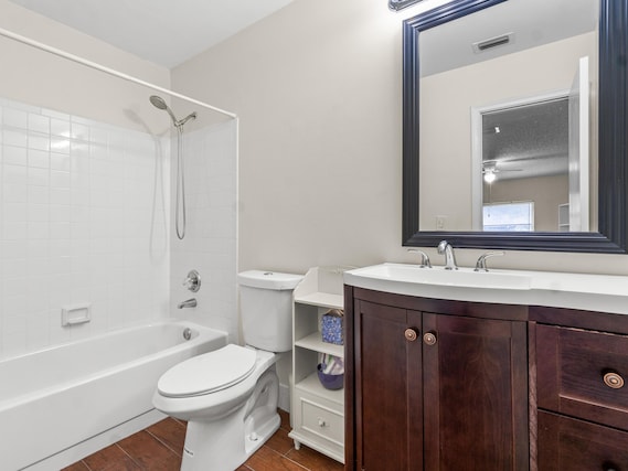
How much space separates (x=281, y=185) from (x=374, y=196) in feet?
1.98

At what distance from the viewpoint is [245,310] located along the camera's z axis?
181 centimetres

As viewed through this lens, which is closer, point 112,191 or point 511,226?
point 511,226

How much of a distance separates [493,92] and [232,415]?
1.79 metres

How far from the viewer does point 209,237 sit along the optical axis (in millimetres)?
2314

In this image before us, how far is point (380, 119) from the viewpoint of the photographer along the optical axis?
1563 mm

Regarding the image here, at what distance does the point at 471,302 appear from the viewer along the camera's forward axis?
3.01ft

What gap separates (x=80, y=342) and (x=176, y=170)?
4.46ft

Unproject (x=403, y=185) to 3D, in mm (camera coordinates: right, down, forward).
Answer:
(407, -227, 1485)

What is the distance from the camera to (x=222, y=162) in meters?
2.23

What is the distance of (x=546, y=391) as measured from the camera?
833mm

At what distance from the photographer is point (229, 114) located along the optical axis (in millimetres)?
2095

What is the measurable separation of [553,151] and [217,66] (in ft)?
6.84

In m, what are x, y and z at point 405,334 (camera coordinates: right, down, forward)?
(0.29, 0.31, 1.02)

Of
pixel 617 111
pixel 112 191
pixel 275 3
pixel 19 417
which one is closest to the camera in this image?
pixel 617 111

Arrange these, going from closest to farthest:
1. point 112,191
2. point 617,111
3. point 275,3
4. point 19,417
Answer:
point 617,111, point 19,417, point 275,3, point 112,191

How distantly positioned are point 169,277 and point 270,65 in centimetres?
176

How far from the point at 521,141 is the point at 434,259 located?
0.57 meters

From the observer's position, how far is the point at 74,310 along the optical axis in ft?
6.64

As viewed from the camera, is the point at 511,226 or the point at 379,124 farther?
the point at 379,124

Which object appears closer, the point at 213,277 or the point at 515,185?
the point at 515,185

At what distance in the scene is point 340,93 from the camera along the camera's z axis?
1.69 m

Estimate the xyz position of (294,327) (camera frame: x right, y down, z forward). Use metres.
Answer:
(-0.10, 0.46, 1.61)
